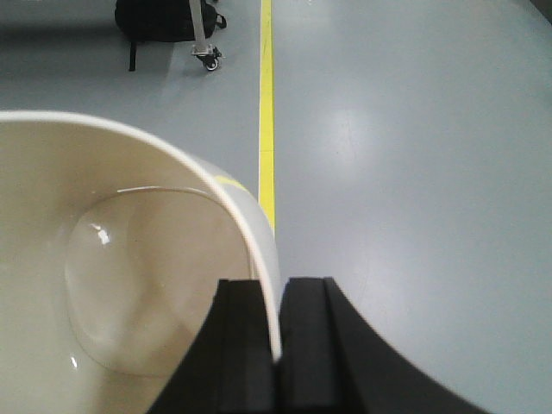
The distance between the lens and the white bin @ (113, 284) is 0.7 feet.
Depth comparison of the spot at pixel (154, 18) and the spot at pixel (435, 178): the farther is the spot at pixel (154, 18).
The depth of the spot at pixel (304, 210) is 4.5 feet.
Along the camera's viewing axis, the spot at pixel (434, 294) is 3.8 feet out.
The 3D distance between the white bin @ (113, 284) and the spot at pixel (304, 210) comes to 3.9 feet.
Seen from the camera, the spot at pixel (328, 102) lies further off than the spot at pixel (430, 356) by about 2.2 feet.
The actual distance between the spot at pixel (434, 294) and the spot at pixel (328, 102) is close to 2.9 feet.
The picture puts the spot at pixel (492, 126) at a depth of 5.3 feet.
